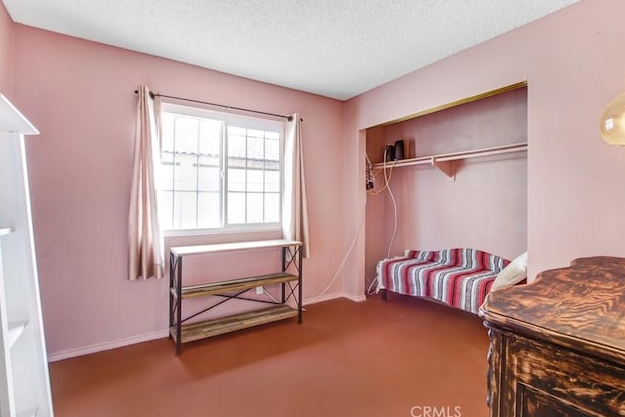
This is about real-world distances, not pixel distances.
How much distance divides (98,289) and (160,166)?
3.57 ft

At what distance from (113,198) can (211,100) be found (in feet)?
4.03

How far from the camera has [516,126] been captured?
2.95m

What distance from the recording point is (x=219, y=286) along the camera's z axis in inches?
108

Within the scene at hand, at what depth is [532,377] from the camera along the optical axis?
62cm

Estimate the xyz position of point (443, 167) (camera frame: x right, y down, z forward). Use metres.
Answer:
(1.49, -0.46, 3.43)

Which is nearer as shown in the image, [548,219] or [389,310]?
[548,219]

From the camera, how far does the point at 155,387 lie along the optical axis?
198cm

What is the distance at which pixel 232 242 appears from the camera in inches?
121

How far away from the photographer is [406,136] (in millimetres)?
4046

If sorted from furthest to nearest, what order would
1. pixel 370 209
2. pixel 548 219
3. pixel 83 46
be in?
pixel 370 209, pixel 83 46, pixel 548 219

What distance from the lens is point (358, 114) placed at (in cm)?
364

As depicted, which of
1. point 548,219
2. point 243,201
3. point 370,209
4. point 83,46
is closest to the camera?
point 548,219

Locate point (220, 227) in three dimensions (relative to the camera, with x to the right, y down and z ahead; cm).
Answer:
(-92, 18, 305)

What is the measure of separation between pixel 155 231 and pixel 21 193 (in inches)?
43.8

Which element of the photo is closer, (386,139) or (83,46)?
(83,46)

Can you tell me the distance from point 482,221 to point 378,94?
5.83 ft

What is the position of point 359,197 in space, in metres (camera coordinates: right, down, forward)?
(0.58, -0.13, 3.71)

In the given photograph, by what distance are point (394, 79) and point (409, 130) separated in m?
1.04

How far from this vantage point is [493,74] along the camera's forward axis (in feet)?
7.59

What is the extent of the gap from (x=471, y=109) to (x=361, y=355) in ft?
9.22

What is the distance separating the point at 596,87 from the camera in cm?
179
